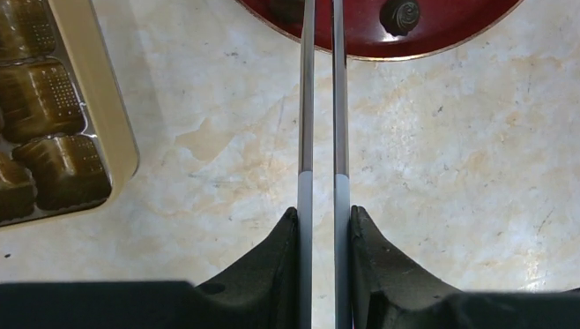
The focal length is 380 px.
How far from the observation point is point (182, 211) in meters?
0.31

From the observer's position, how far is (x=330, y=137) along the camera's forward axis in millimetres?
303

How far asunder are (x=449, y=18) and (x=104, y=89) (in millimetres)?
250

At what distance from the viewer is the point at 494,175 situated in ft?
1.09

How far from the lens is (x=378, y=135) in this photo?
1.011ft

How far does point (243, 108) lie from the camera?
28.9 centimetres

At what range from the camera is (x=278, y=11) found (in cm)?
25.6

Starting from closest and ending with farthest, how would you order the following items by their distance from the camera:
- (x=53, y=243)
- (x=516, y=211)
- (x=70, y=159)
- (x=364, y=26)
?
(x=70, y=159), (x=364, y=26), (x=53, y=243), (x=516, y=211)

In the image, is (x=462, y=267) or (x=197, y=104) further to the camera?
(x=462, y=267)

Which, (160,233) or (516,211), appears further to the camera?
(516,211)

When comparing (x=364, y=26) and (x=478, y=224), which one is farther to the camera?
(x=478, y=224)

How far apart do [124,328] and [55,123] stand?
273 mm

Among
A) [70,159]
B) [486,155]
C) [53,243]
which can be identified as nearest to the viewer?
[70,159]

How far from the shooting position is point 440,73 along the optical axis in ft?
0.98

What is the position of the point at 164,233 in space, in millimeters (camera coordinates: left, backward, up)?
(98, -310, -54)

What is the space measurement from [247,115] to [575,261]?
374 mm

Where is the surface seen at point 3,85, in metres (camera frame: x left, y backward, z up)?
(0.177, -0.252, 0.049)

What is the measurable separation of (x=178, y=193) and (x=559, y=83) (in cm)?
33.7

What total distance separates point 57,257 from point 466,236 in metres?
0.35

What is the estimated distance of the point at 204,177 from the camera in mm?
301

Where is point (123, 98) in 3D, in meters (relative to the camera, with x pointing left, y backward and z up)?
(0.115, -0.277, 0.046)

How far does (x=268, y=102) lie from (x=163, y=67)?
7.6 centimetres

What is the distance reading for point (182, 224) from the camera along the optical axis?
31.0cm
